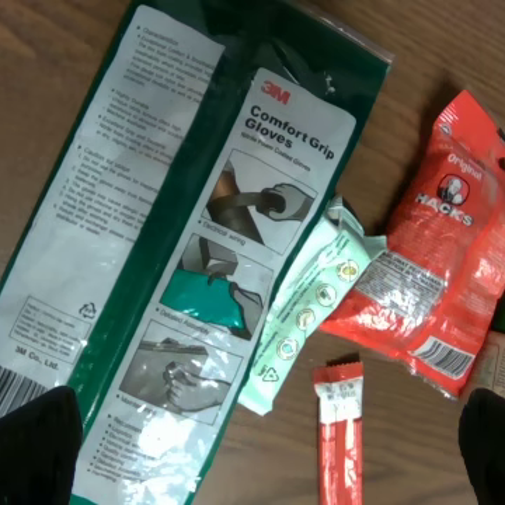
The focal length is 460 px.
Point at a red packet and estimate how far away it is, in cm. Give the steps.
Position in the image: (337, 379)
Opposite edges: (320, 433), (361, 433)
Span in pixels = 361 - 320 = 41 px
Physical span ≈ 2.7 cm
Distance = focal length × physical span / span in pixels = 460 × 2.7 / 41 = 30.3 cm
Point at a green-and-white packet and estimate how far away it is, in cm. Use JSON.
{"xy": [337, 253], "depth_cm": 25.5}
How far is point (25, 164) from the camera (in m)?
0.230
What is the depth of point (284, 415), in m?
0.284
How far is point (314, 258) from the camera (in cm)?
25.2
